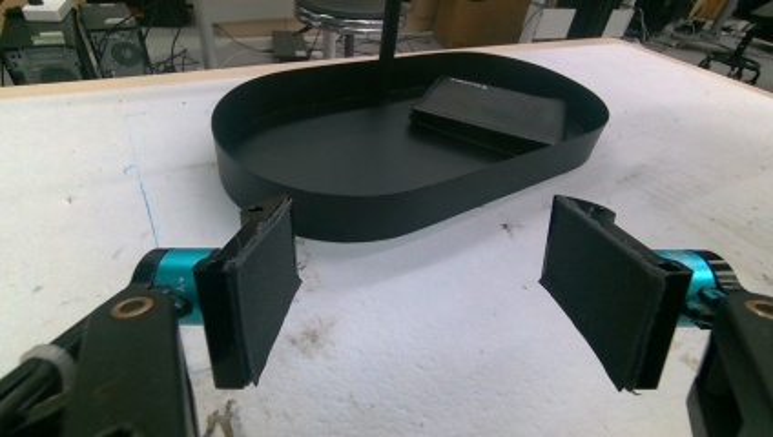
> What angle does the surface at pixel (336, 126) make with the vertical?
87 degrees
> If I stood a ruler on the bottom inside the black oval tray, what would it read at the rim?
3cm
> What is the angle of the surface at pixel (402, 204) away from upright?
2 degrees
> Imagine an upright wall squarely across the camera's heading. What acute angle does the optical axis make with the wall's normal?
39 degrees
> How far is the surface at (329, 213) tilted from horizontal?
88 degrees
